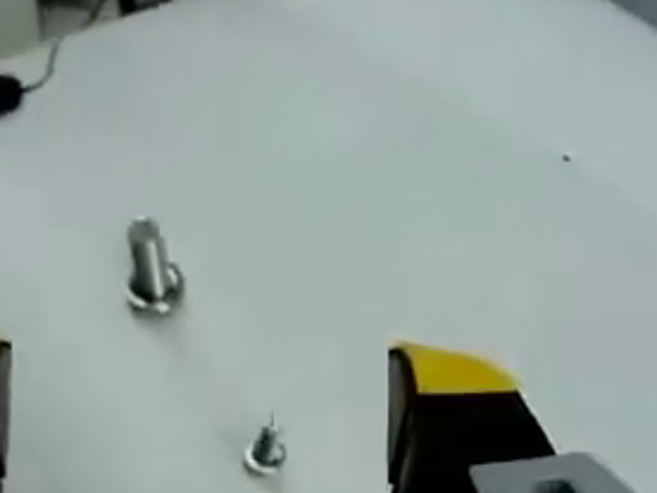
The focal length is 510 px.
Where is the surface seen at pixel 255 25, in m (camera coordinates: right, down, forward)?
(-0.079, -0.260, 0.552)

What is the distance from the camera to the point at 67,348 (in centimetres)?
26.6

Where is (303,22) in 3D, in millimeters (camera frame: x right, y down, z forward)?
(-22, -266, 568)

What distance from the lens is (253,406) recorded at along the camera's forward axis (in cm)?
27.0

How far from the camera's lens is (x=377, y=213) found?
378 millimetres

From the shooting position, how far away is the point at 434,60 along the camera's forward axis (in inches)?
21.37

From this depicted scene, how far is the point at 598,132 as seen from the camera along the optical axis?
19.37 inches

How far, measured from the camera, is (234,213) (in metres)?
0.358

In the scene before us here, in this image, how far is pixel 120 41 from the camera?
49.8cm

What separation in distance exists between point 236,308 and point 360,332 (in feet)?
0.254

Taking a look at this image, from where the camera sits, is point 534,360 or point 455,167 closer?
point 534,360

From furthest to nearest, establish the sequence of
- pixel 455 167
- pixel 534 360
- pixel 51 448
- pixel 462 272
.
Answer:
pixel 455 167 → pixel 462 272 → pixel 534 360 → pixel 51 448

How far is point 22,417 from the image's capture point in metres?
0.233

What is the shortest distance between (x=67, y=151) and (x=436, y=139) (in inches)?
12.73

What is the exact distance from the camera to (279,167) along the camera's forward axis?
0.395 metres

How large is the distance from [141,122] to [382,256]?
23.6cm

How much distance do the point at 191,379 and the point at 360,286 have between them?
0.122 metres

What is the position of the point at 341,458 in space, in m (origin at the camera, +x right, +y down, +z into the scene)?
(0.014, 0.114, 0.257)

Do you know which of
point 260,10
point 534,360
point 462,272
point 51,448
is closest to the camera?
point 51,448

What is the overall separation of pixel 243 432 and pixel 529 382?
176 mm

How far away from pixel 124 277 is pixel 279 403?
0.422 feet

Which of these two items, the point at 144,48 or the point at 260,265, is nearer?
the point at 260,265

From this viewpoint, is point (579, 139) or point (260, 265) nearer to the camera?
point (260, 265)
